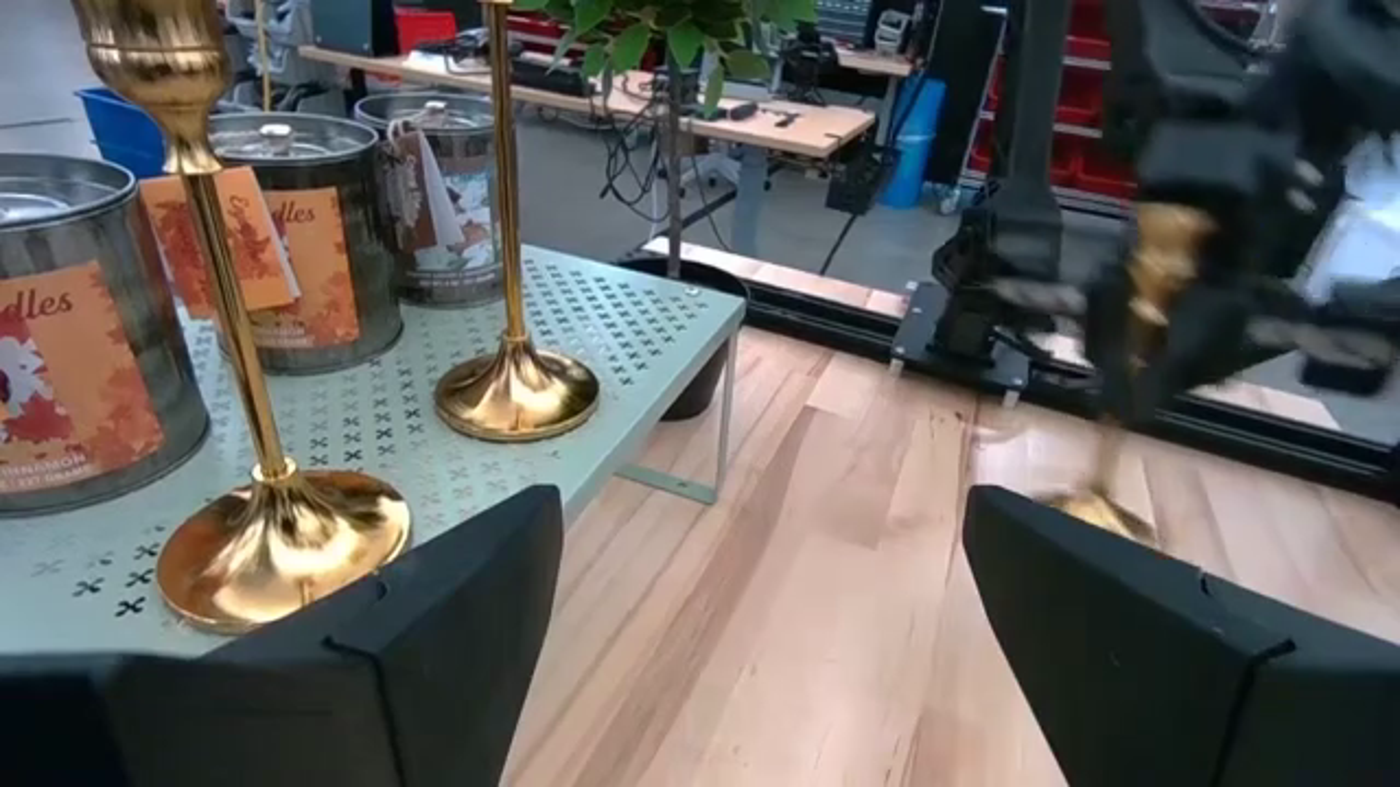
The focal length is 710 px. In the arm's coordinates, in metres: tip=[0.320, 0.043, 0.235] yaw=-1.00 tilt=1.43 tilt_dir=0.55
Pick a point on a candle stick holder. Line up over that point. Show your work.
Candle stick holder: pixel (298, 532)
Going straight down, the gripper lands: below the picture
Gap right in the picture ≈ -0.117 m
Gap up in the picture ≈ 0.071 m
Picture right, in the arm's axes = (cos(yaw), sin(yaw)) = (cos(-1.00), sin(-1.00)) = (0.540, -0.841)
Picture up, in the arm's axes = (-sin(yaw), cos(yaw)) = (0.841, 0.540)
Move = gap right × picture right + gap up × picture up = -0.117 × (0.540, -0.841) + 0.071 × (0.841, 0.540) = (-0.003, 0.137) m
Goal = tip + move = (0.320, 0.043) + (-0.003, 0.137) = (0.317, 0.180) m
Distance to move = √((-0.003)² + 0.137²) = 0.137 m
Lined up already (within 0.02 m)? 0.137 ≥ 0.02, so no
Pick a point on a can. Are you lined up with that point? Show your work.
Can: pixel (103, 416)
Going straight down, the gripper lands: below the picture
Gap right in the picture ≈ -0.188 m
Gap up in the picture ≈ 0.098 m
Picture right, in the arm's axes = (cos(yaw), sin(yaw)) = (cos(-1.00), sin(-1.00)) = (0.540, -0.841)
Picture up, in the arm's axes = (-sin(yaw), cos(yaw)) = (0.841, 0.540)
Move = gap right × picture right + gap up × picture up = -0.188 × (0.540, -0.841) + 0.098 × (0.841, 0.540) = (-0.019, 0.211) m
Goal = tip + move = (0.320, 0.043) + (-0.019, 0.211) = (0.301, 0.254) m
Distance to move = √((-0.019)² + 0.211²) = 0.212 m
Lined up (within 0.02 m)? 0.212 ≥ 0.02, so no
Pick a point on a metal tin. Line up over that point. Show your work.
Metal tin: pixel (449, 274)
Going straight down, the gripper lands: below the picture
Gap right in the picture ≈ -0.134 m
Gap up in the picture ≈ 0.255 m
Picture right, in the arm's axes = (cos(yaw), sin(yaw)) = (cos(-1.00), sin(-1.00)) = (0.540, -0.841)
Picture up, in the arm's axes = (-sin(yaw), cos(yaw)) = (0.841, 0.540)
Move = gap right × picture right + gap up × picture up = -0.134 × (0.540, -0.841) + 0.255 × (0.841, 0.540) = (0.142, 0.250) m
Goal = tip + move = (0.320, 0.043) + (0.142, 0.250) = (0.462, 0.293) m
Distance to move = √(0.142² + 0.250²) = 0.288 m
Lined up already (within 0.02 m)? 0.288 ≥ 0.02, so no
